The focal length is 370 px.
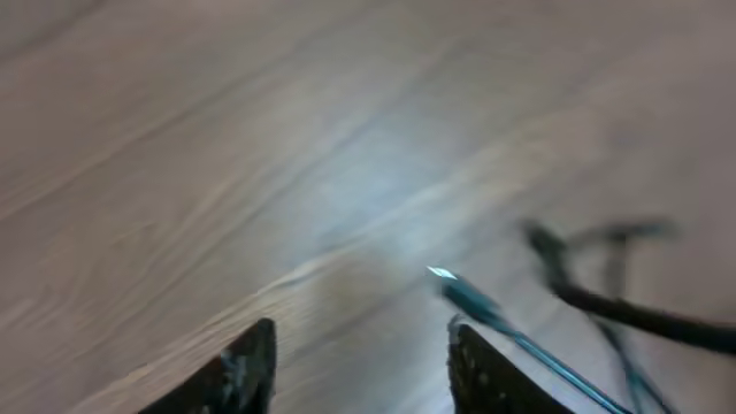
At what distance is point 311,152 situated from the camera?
1.321ft

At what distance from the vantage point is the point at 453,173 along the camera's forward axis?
398 millimetres

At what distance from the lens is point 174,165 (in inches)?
15.90

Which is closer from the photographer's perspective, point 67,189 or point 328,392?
point 328,392

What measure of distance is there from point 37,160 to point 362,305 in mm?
391

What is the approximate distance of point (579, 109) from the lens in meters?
0.403

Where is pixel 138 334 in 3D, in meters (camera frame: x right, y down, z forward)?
(-0.240, 0.131, 0.385)

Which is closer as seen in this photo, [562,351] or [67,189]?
[562,351]

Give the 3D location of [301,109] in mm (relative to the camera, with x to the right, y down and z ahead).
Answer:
(-73, -107, 408)

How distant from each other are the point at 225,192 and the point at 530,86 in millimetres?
350

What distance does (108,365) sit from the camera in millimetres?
382

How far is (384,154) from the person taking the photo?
1.316 ft

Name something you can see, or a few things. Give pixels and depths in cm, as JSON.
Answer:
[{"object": "silvery-tipped plug", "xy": [445, 276], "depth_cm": 38.7}]

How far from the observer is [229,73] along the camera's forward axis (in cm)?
41.4

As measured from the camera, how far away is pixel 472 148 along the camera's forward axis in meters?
0.400

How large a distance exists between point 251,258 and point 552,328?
319 millimetres

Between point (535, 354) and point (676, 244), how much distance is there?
18.9 cm
